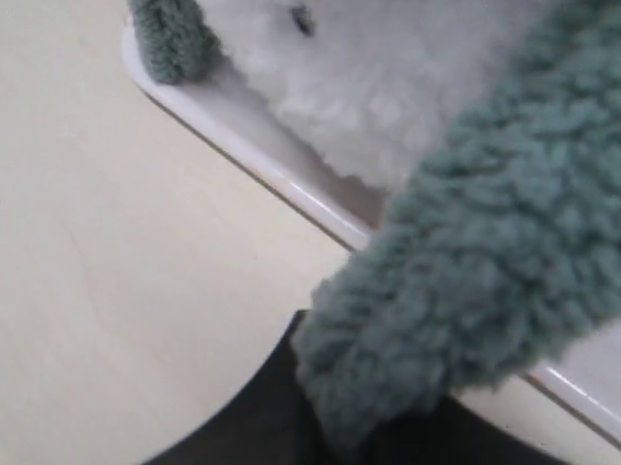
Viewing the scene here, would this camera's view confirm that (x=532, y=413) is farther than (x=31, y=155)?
No

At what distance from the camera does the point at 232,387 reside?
0.540 feet

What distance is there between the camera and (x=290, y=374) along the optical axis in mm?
87

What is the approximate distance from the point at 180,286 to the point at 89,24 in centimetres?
13.5

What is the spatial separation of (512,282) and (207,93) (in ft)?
0.51

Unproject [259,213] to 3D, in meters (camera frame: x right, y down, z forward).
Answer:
(-0.017, -0.006, 0.182)

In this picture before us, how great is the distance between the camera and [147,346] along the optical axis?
17.7 cm

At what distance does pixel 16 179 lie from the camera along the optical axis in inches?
8.58

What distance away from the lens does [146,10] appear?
0.14 m

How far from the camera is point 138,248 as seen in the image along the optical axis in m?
0.19

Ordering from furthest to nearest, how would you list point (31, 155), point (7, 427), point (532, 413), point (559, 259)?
1. point (31, 155)
2. point (7, 427)
3. point (532, 413)
4. point (559, 259)

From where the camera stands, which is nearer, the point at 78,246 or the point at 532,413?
the point at 532,413

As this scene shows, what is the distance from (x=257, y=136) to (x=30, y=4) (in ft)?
0.49

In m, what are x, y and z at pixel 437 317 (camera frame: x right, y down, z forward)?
(0.016, 0.011, 0.069)

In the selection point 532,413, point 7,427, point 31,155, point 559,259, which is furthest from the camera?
point 31,155

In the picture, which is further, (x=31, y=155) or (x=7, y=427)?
(x=31, y=155)

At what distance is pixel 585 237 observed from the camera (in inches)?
2.46

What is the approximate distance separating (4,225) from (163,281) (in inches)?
3.00

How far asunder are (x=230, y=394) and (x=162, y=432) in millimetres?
24

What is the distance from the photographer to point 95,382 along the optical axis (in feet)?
0.58

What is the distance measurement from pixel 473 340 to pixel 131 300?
142 millimetres

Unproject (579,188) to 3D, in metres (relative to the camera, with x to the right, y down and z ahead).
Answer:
(0.031, -0.005, 0.062)

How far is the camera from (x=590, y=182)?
0.06 meters
